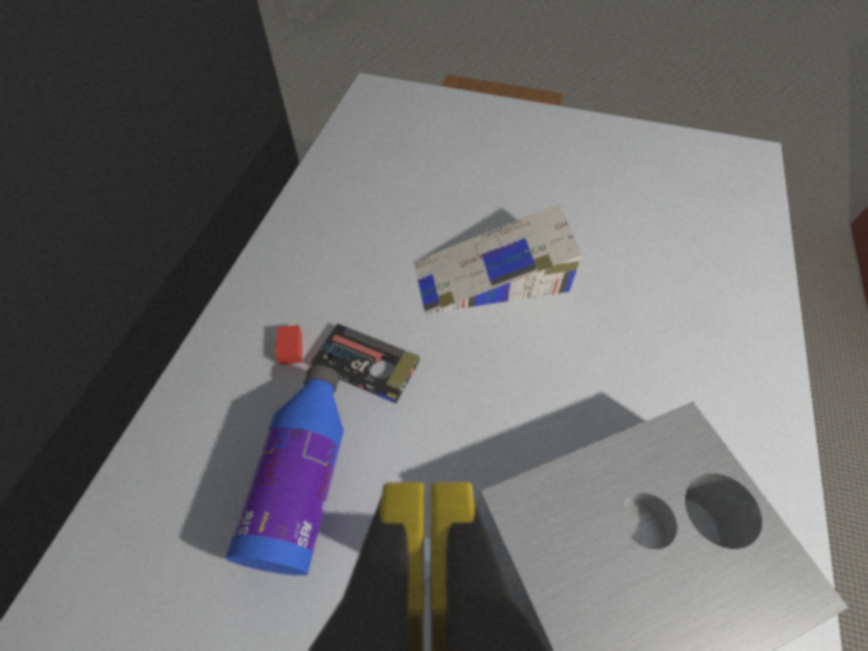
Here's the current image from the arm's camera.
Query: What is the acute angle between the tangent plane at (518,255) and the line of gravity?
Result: roughly 69°
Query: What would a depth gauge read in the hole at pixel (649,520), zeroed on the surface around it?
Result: roughly 2.2 centimeters
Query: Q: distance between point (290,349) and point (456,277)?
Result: roughly 18.6 centimeters
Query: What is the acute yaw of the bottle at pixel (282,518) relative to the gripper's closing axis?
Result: roughly 82°
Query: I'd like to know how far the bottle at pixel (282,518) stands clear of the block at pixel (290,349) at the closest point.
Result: roughly 3.2 centimeters
